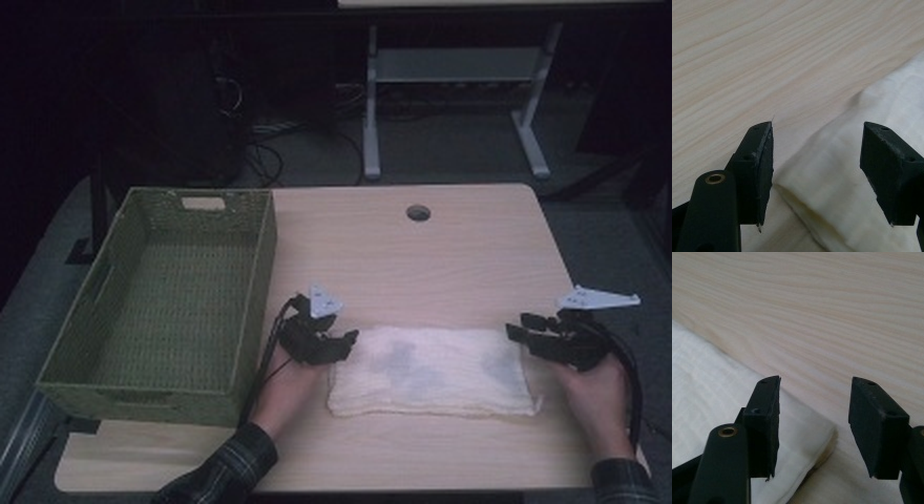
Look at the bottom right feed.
**Question:** In this picture, how far from the camera is pixel <820, 444>? In inches, please. Roughly is fine. Leave out the unit.
**Answer:** 5

**Question:** In this picture, how far from the camera is pixel <746, 423>? In inches, please. Roughly is fine. Leave out the unit.
**Answer:** 3

**Question:** In this picture, how far from the camera is pixel <824, 392>? In inches, please. Roughly is fine. Leave out the unit.
**Answer:** 6

